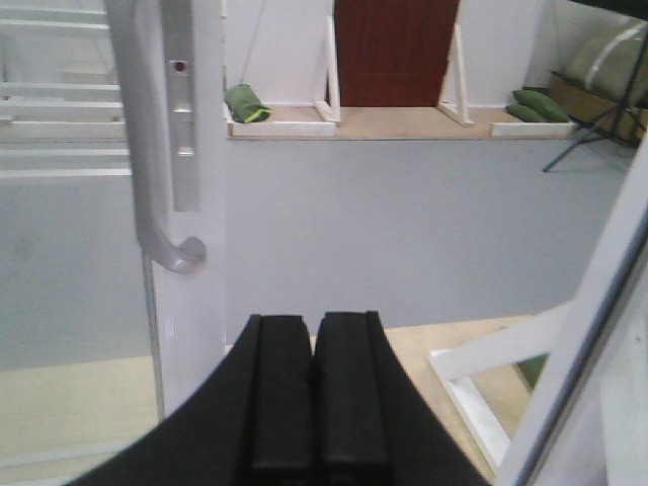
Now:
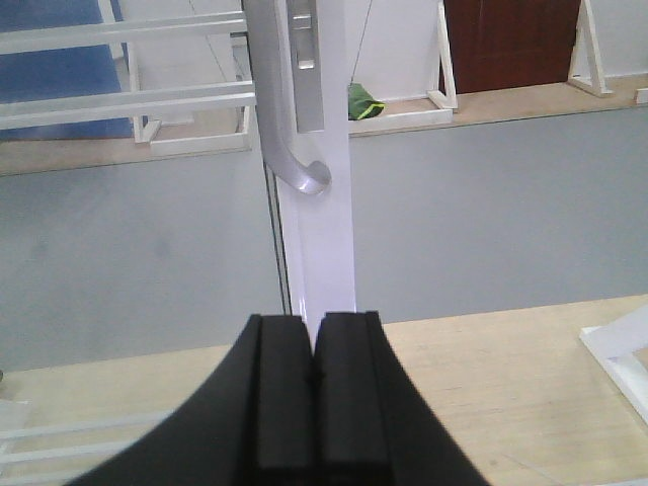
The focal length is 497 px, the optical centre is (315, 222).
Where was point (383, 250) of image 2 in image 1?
[260, 264]
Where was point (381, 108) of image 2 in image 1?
[268, 114]
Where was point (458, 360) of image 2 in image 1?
hidden
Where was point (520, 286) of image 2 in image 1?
[382, 305]
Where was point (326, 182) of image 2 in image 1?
[200, 259]
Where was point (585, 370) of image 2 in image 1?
[429, 388]
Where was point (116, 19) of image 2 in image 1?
out of view
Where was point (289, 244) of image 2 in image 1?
[158, 312]
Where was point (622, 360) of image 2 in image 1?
[460, 383]
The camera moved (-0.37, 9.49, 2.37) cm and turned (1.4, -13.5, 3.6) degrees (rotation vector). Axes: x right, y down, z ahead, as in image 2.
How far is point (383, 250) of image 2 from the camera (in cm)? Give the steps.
Match in image 1: (260, 264)
Lens distortion: small
Corrected for the turn = (260, 264) rotated by (-1.4, 13.5, -3.6) degrees = (381, 276)
Shift in y = 276 - 250 = 26 px
Pixels from centre = 276 - 222 = 54 px
Depth = (focal length × move down - pixels from centre × move ahead) / shift = (497 × 9.49 - 54 × 2.37) / 26 = (4716.53 - 127.98) / 26 = 4588.55 / 26 = 176.5 cm
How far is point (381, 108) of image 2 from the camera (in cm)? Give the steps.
Match in image 1: (268, 114)
Lens distortion: small
Corrected for the turn = (268, 114) rotated by (-1.4, 13.5, -3.6) degrees = (379, 126)
Shift in y = 126 - 108 = 18 px
Pixels from centre = 126 - 222 = -96 px
Depth = (focal length × move down - pixels from centre × move ahead) / shift = (497 × 9.49 - (-96) × 2.37) / 18 = (4716.53 - (-227.52)) / 18 = 4944.05 / 18 = 274.7 cm
